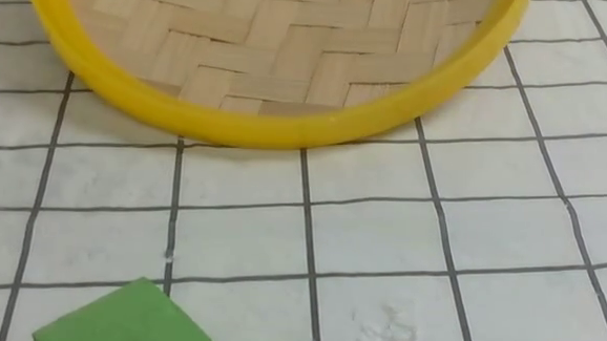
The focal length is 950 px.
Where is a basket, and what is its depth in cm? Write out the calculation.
Pixel: (266, 32)
Edge pixels: (47, 33), (511, 33)
Span in the image = 511 - 47 = 464 px
Real span ≈ 18.7 cm
Distance = focal length · real span / span in the image = 950 · 18.7 / 464 = 38.3 cm
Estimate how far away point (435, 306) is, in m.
0.312
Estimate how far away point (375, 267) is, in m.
0.326
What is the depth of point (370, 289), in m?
0.318
